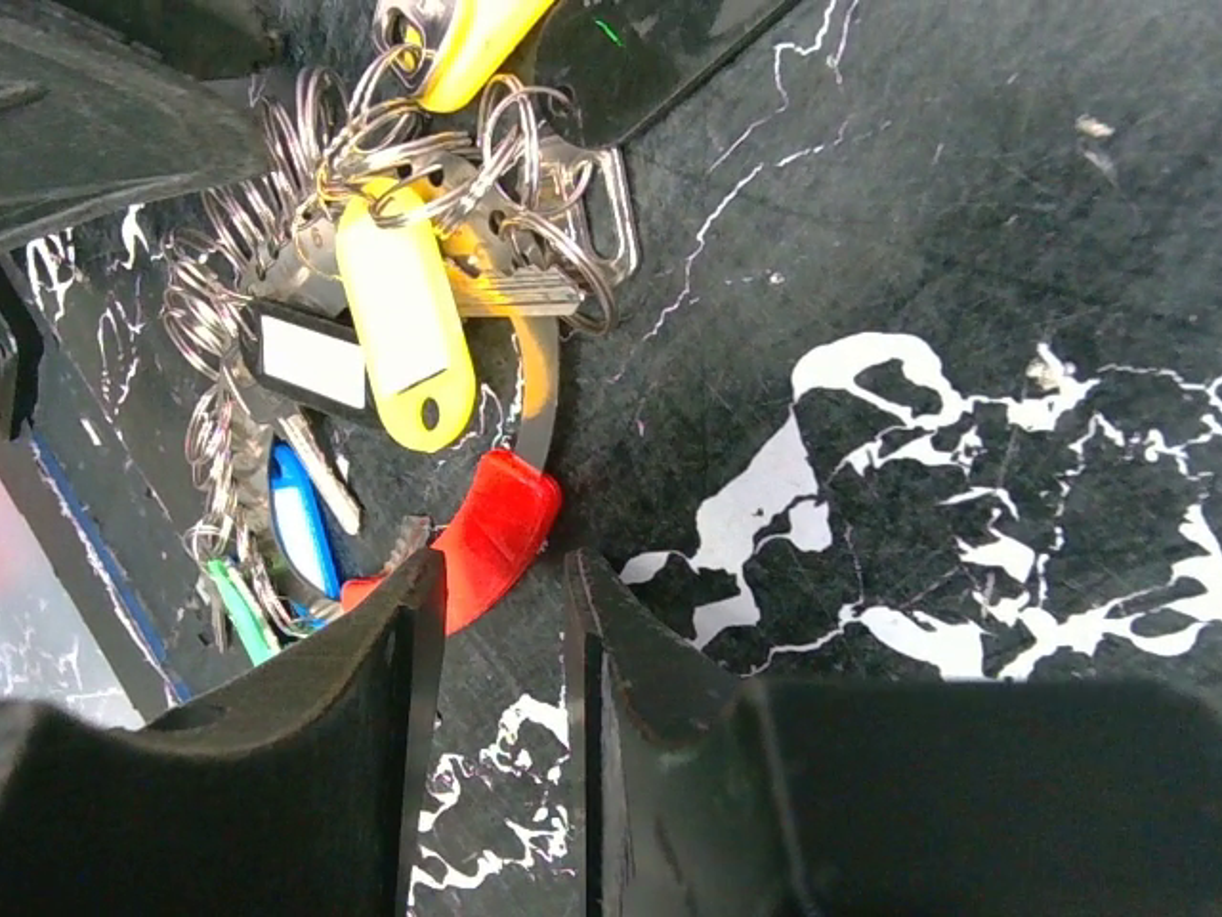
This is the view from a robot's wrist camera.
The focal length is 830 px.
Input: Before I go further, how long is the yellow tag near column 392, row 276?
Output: ~1.9 in
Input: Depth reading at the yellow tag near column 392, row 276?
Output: ~5.5 in
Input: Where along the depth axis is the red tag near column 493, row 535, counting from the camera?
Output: ~6.1 in
